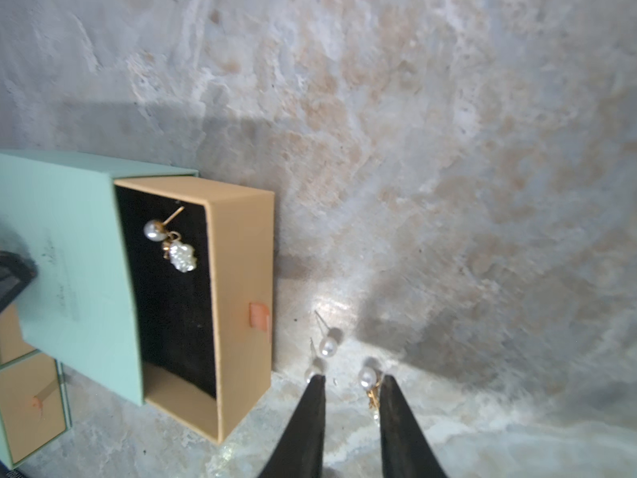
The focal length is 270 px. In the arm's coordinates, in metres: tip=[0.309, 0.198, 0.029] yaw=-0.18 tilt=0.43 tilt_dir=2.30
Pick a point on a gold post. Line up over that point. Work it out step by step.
Gold post: at (367, 378)
Spot straight below the gripper: (372, 359)
Offset right in the picture ≈ -0.002 m
Offset up in the picture ≈ -0.008 m
Picture right, in the arm's axes = (cos(yaw), sin(yaw)) = (cos(-0.18), sin(-0.18)) = (0.984, -0.179)
Picture up, in the arm's axes = (-sin(yaw), cos(yaw)) = (0.179, 0.984)
Move = offset right × picture right + offset up × picture up = -0.002 × (0.984, -0.179) + (-0.008) × (0.179, 0.984) = (-0.003, -0.008) m
Goal = tip + move = (0.309, 0.198) + (-0.003, -0.008) = (0.306, 0.190) m
Distance to move = √((-0.003)² + (-0.008)²) = 0.009 m
Lined up before the move (within 0.02 m)? 0.009 < 0.02, so yes
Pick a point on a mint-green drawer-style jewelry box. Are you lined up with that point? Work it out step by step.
Mint-green drawer-style jewelry box: at (69, 253)
Spot straight below the gripper: (372, 359)
Offset right in the picture ≈ -0.119 m
Offset up in the picture ≈ 0.039 m
Picture right, in the arm's axes = (cos(yaw), sin(yaw)) = (cos(-0.18), sin(-0.18)) = (0.984, -0.179)
Picture up, in the arm's axes = (-sin(yaw), cos(yaw)) = (0.179, 0.984)
Move = offset right × picture right + offset up × picture up = -0.119 × (0.984, -0.179) + 0.039 × (0.179, 0.984) = (-0.110, 0.060) m
Goal = tip + move = (0.309, 0.198) + (-0.110, 0.060) = (0.199, 0.258) m
Distance to move = √((-0.110)² + 0.060²) = 0.125 m
Lined up (within 0.02 m)? 0.125 ≥ 0.02, so no
